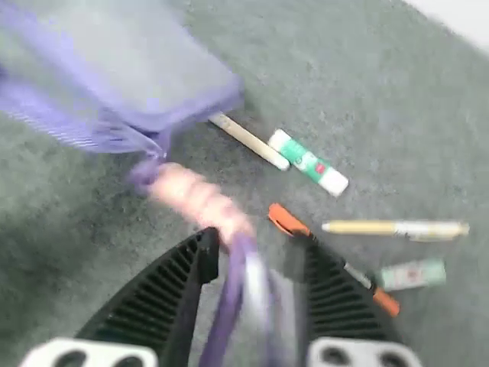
How wide should I open the fingers to get around the green glue stick @ (308, 162) (cm)? Round it. Answer: 2 cm
What's the camera depth reading for the yellow pen (cm)? Round it. Answer: 31 cm
depth from camera for the orange marker
Report lengths in cm. Round it. Answer: 30 cm
what is distance between the wooden stick @ (247, 141) and the orange marker @ (289, 221)
Report lengths in cm. Round it. Answer: 9 cm
